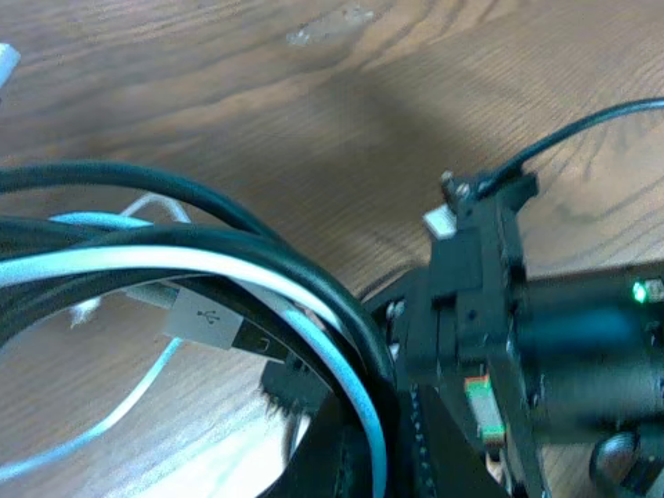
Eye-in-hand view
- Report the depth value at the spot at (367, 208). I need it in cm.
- 33.0 centimeters
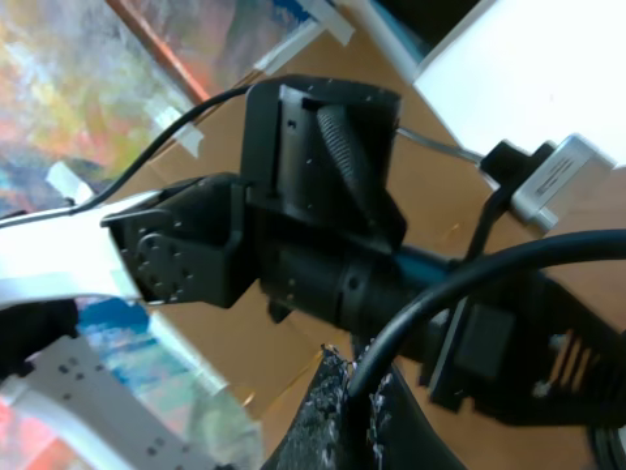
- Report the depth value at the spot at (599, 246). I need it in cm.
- 8.1 centimeters
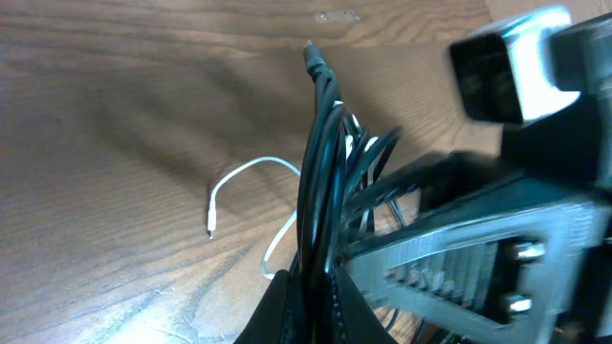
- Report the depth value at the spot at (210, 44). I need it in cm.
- 30.8 centimeters
